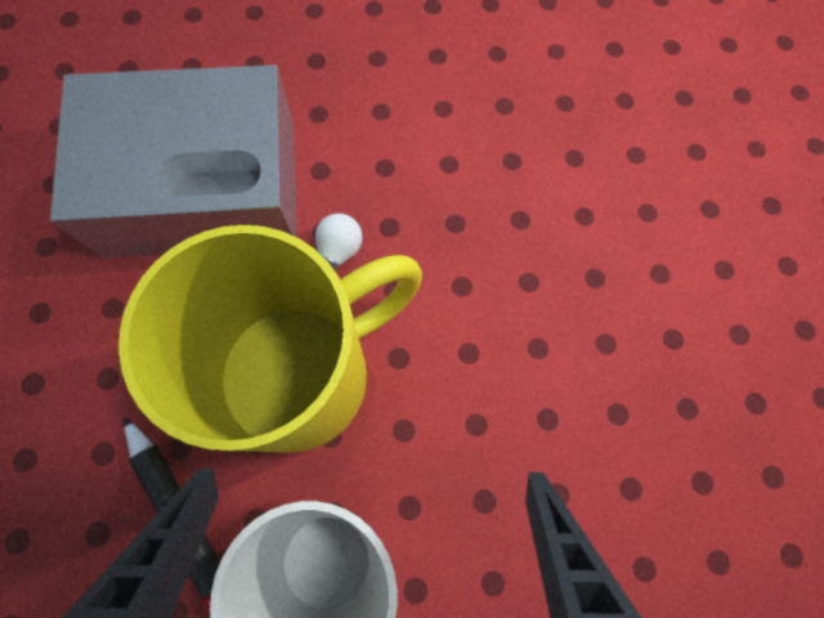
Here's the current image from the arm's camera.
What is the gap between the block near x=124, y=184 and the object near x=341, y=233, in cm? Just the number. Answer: 1.2
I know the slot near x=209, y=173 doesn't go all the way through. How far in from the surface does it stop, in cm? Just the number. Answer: 2.0
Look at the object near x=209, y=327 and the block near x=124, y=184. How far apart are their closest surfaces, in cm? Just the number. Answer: 3.6
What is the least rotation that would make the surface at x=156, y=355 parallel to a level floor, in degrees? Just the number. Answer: 90
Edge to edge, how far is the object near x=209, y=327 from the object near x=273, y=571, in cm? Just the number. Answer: 2.1
